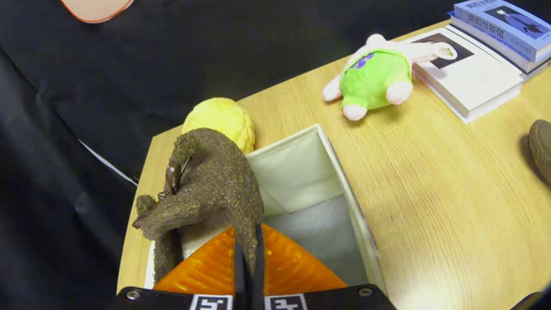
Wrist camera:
What's the as-the-crow-flies distance from the round yellow knobbly soft toy @ (222, 120) to the surface at (37, 163)? Give it in centimeters. Answer in a sentence.
Between the round yellow knobbly soft toy @ (222, 120) and the surface at (37, 163), the distance is 72 cm.
Camera-to-surface at (221, 256) range? Give it in centimeters. Answer in a sentence.
The distance from the camera to the surface at (221, 256) is 11 cm.
please estimate depth for the round yellow knobbly soft toy @ (222, 120)
Give it in centimeters. Answer in a sentence.
From where the picture was taken, the round yellow knobbly soft toy @ (222, 120) is about 46 cm away.
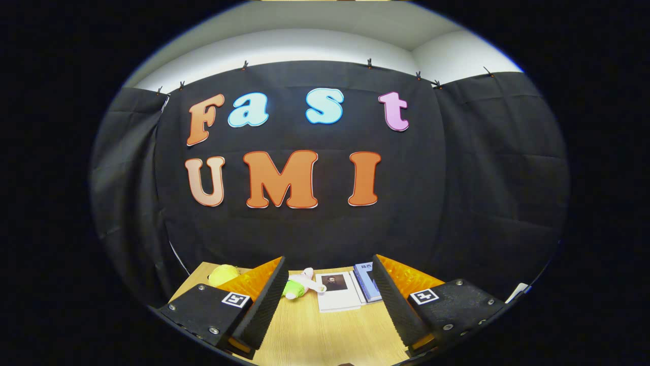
What's the as-the-crow-flies distance from the small plush toy @ (300, 285) to the surface at (314, 71)? Give it in centimeters. Answer in a sentence.
Between the small plush toy @ (300, 285) and the surface at (314, 71), the distance is 123 cm.
Camera-to-surface at (465, 143) range? Give it in centimeters. Answer in a sentence.
The distance from the camera to the surface at (465, 143) is 74 cm.
please estimate depth for the white booklet @ (336, 290)
Give it in centimeters. Answer in a sentence.
From where the picture was taken, the white booklet @ (336, 290) is about 58 cm away.
